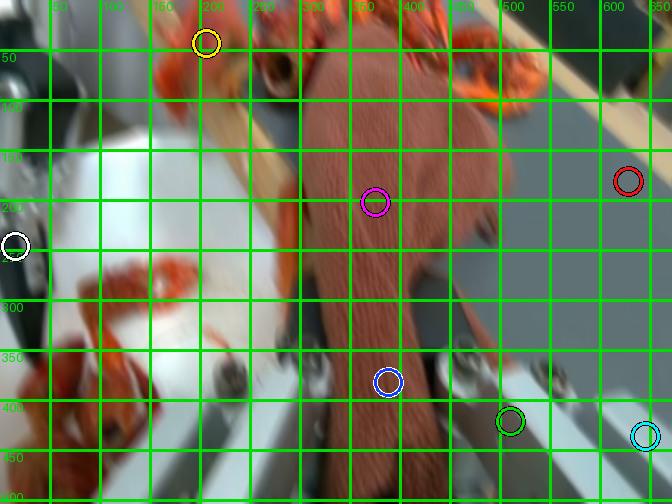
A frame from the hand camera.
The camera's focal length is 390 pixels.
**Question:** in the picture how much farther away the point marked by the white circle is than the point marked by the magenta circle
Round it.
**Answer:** About 9cm.

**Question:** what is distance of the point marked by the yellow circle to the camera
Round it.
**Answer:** About 17cm.

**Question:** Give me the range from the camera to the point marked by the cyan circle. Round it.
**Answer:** About 7cm.

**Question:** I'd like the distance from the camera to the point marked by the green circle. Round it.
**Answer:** About 7cm.

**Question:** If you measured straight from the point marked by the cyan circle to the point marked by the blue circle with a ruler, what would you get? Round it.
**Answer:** About 5cm.

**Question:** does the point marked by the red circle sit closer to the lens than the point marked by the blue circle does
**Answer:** No.

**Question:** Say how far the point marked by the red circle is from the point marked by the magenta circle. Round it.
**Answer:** About 31cm.

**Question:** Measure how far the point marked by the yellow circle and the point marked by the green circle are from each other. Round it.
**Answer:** About 16cm.

